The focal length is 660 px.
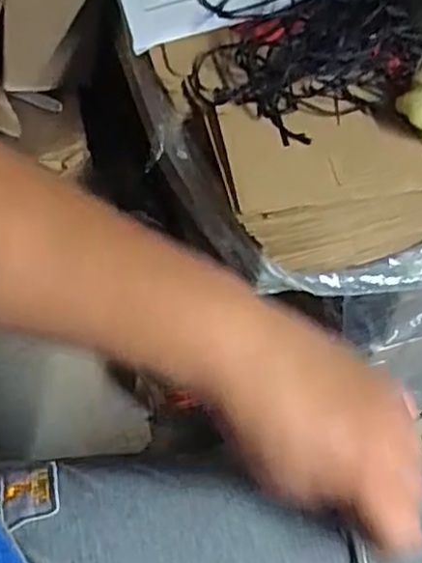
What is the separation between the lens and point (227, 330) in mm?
276

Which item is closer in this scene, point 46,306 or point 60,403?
point 46,306

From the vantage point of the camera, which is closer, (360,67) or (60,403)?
(360,67)

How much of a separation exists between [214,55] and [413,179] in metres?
0.15

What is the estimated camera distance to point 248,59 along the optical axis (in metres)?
0.44

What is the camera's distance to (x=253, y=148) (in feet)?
1.38

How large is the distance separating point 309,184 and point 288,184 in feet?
0.04

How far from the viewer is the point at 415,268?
42.2cm

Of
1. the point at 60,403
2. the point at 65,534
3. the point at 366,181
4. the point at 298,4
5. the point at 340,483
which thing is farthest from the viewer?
the point at 60,403

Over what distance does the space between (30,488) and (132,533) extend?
0.205 feet

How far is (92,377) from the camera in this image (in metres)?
0.64

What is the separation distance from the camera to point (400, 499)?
0.27 metres

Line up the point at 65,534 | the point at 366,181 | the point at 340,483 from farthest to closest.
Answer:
1. the point at 366,181
2. the point at 65,534
3. the point at 340,483

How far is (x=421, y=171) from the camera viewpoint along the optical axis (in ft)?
1.36

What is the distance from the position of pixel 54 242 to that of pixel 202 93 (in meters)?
0.21

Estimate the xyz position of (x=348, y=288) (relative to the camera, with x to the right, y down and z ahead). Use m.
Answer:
(0.084, 0.005, 0.414)

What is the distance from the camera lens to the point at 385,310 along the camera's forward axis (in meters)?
0.45

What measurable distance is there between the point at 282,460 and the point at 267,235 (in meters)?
0.16

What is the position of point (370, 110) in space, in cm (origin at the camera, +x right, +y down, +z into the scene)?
(9.9, -10.5, 43.5)

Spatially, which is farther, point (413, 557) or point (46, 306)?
point (413, 557)

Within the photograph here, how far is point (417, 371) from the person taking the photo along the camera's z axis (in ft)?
1.92

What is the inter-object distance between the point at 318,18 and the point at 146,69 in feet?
0.37

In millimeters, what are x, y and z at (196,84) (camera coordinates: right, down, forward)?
(-10, -126, 450)
